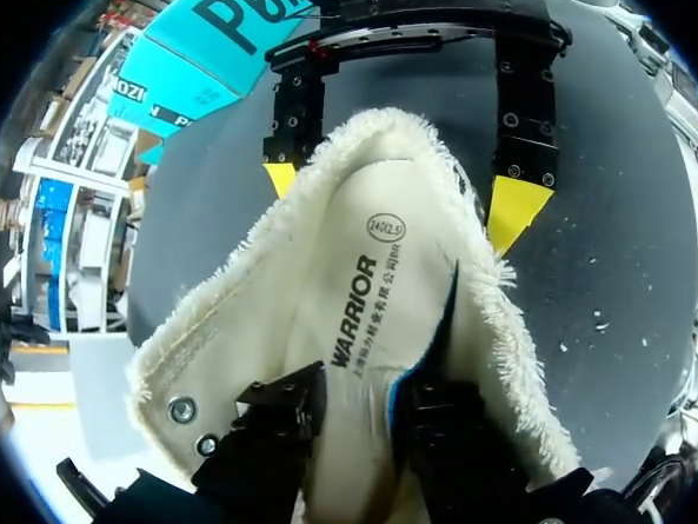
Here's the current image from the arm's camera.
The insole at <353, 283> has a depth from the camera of 10.2 centimeters.
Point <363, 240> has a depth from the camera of 10.3 centimeters.
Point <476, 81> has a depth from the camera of 11.0 centimeters.
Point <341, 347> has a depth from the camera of 9.9 centimeters.
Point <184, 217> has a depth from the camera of 22.9 centimeters.
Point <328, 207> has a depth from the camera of 10.6 centimeters.
